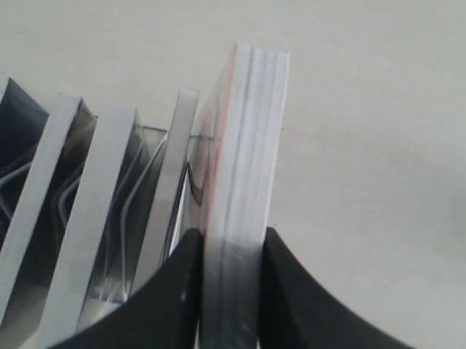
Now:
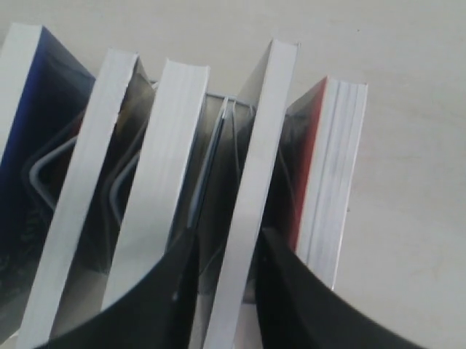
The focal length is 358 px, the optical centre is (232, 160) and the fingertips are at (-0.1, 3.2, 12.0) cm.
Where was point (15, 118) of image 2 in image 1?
out of view
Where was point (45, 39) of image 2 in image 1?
[10, 86]
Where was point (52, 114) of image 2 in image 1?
[13, 143]
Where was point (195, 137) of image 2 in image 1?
[129, 161]
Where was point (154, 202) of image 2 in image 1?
[91, 207]
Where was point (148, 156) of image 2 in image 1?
[88, 172]
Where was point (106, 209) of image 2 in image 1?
[55, 216]
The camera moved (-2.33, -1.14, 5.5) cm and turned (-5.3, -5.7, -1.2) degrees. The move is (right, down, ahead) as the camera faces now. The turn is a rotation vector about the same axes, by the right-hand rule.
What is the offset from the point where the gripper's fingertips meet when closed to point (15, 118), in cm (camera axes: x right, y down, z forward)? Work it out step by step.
Same point in image 1: out of view, so can't triangulate
Depth by eye ≈ 13.9 cm
Right of the camera = (x − centre x) × depth / focal length = (15 − 232) × 13.9 / 358 = -8.4 cm
Down from the camera = (y − centre y) × depth / focal length = (118 − 160) × 13.9 / 358 = -1.6 cm
From the fingertips = (right, down, depth) − fingertips = (-8.4, -1.6, 13.9) − (-0.1, 3.2, 12.0) = (-8.3, -4.8, 1.9) cm
Between the fingers? no
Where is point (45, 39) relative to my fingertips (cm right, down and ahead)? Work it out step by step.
Same point in image 1: (10, 86)
Lens distortion: small, but the shift is too small to rely on once the turn is undone
Depth by eye ≈ 14.7 cm
Right of the camera = (x − centre x) × depth / focal length = (45 − 232) × 14.7 / 358 = -7.7 cm
Down from the camera = (y − centre y) × depth / focal length = (39 − 160) × 14.7 / 358 = -5.0 cm
From the fingertips = (right, down, depth) − fingertips = (-7.7, -5.0, 14.7) − (-0.1, 3.2, 12.0) = (-7.6, -8.2, 2.7) cm
Between the fingers? no
